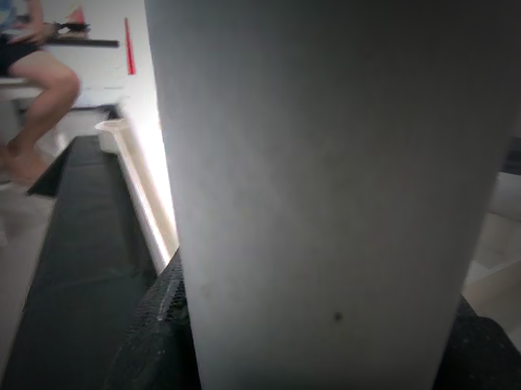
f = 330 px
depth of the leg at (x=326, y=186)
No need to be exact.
2 inches
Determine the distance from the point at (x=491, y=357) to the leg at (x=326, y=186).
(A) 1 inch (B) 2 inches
B
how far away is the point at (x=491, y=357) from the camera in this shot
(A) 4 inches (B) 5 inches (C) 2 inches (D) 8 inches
C
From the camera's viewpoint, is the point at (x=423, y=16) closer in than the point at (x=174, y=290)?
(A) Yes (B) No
A
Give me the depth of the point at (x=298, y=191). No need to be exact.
2 inches
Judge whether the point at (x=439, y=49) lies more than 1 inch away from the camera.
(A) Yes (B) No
A
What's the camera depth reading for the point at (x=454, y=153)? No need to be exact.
2 inches
